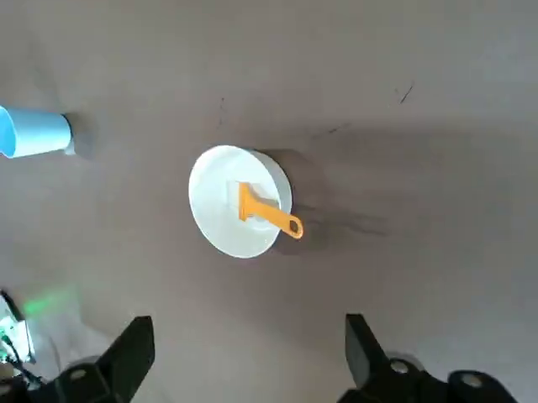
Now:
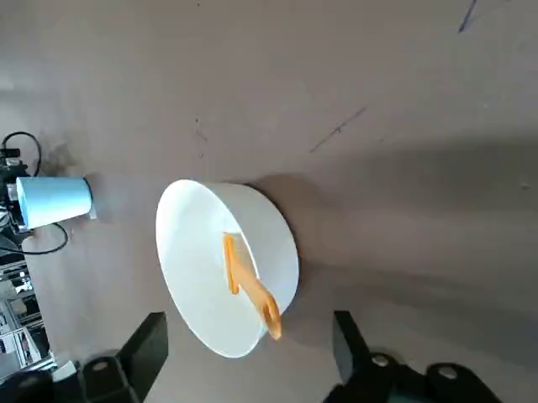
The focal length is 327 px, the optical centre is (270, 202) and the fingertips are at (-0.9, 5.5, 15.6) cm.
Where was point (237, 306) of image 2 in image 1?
[244, 228]
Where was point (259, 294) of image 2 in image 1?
[286, 218]
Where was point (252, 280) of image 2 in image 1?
[274, 209]
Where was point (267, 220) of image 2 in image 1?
[281, 177]
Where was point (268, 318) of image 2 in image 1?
[292, 230]
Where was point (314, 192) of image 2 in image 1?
[310, 164]
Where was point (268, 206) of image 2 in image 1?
[279, 169]
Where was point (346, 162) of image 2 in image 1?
[334, 150]
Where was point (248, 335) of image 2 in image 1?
[256, 246]
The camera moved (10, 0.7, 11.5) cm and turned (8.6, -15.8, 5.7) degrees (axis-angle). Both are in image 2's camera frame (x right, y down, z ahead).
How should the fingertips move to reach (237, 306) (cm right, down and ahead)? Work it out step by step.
Match in image 1: (244, 228)
Lens distortion: small
Without the rotation = (244, 228) rotated by (-8.6, 15.8, -5.7) degrees = (341, 277)
Shift in x = 341 - 237 = 104 px
Pixels from centre = 341 - 270 = 71 px
Depth = (focal length · move right - pixels from centre · move ahead) / shift = (327 · 10 - 71 · 11.5) / 104 = (3270 - 816.5) / 104 = 2453.5 / 104 = 23.6 cm
Right of the camera = (x - centre x) · depth / focal length = (237 - 270) · 23.6 / 327 = -2.4 cm
Down from the camera = (y - centre y) · depth / focal length = (306 - 202) · 23.6 / 327 = 7.5 cm
Offset = (right, down, depth) - fingertips = (-2.4, 7.5, 23.6) - (-0.9, 5.5, 15.6) = (-1.5, 2.0, 8.0) cm
Between the fingers? no
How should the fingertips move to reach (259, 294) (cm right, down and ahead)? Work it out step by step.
Match in image 1: (286, 218)
Lens distortion: small
Without the rotation = (286, 218) rotated by (-8.6, 15.8, -5.7) degrees = (386, 264)
Shift in x = 386 - 259 = 127 px
Pixels from centre = 386 - 270 = 116 px
Depth = (focal length · move right - pixels from centre · move ahead) / shift = (327 · 10 - 116 · 11.5) / 127 = (3270 - 1334) / 127 = 1936 / 127 = 15.2 cm
Right of the camera = (x - centre x) · depth / focal length = (259 - 270) · 15.2 / 327 = -0.5 cm
Down from the camera = (y - centre y) · depth / focal length = (294 - 202) · 15.2 / 327 = 4.3 cm
Offset = (right, down, depth) - fingertips = (-0.5, 4.3, 15.2) - (-0.9, 5.5, 15.6) = (0.4, -1.2, -0.4) cm
Between the fingers? maybe
